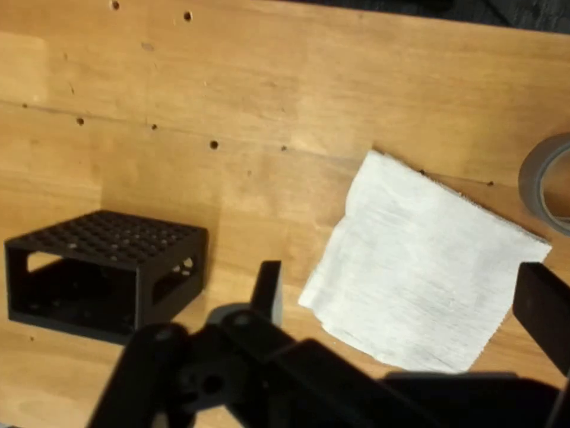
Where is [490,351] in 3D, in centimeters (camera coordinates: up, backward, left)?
(-15.0, -46.2, -22.6)

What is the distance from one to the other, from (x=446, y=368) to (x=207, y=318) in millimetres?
270

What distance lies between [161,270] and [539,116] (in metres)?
0.385

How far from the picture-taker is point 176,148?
0.492m

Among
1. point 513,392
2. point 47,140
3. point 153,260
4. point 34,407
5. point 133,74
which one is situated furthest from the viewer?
point 34,407

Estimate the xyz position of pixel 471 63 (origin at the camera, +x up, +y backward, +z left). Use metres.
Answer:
(0.142, -0.400, -0.176)

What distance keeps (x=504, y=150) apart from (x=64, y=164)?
0.485m

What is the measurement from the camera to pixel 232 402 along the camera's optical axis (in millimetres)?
116

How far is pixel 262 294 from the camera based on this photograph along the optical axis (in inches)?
5.25

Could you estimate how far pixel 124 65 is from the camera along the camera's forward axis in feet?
1.584

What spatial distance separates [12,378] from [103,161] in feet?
1.139

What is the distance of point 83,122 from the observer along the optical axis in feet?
1.684

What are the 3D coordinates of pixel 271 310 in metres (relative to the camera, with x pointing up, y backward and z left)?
(-0.028, -0.129, 0.004)

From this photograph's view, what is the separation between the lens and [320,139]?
17.79 inches

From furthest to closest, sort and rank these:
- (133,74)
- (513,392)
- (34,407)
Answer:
(34,407) > (133,74) > (513,392)

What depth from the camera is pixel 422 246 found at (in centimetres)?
44.2

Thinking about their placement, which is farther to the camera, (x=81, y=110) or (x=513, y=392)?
(x=81, y=110)

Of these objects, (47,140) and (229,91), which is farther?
(47,140)

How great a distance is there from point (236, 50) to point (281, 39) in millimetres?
48

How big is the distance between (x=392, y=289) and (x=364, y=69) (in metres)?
0.228

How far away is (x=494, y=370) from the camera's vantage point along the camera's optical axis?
466mm

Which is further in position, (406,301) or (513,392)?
(406,301)

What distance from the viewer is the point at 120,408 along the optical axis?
0.086 metres
